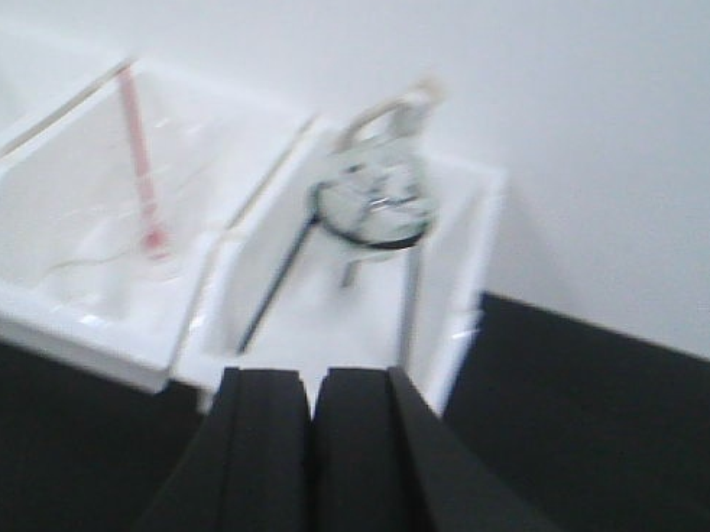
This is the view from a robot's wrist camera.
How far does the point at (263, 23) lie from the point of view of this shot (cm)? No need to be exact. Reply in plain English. Looks like 52 centimetres.
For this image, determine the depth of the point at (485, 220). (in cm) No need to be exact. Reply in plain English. The depth is 52 centimetres.
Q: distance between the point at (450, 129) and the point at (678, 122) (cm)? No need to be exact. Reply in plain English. Estimated: 15 centimetres.
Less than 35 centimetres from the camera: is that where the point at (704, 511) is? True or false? false
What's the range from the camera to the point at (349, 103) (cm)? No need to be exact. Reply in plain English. 54 centimetres from the camera.
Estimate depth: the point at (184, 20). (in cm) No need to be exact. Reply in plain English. It's about 53 centimetres away.
